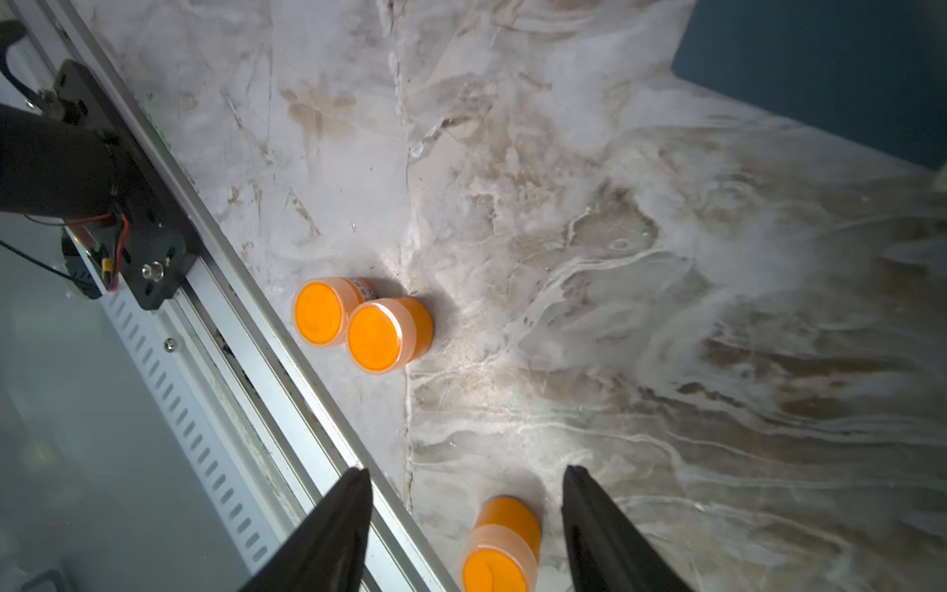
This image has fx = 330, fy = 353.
(1) tcp to the lone orange can along the approach axis, how far
Solution: 2.2 centimeters
(2) In the camera's picture, would you move the gripper up or down to point at the lone orange can?
Solution: down
(3) How should I move, left or right, to get my gripper in line with the lone orange can?
Solution: right
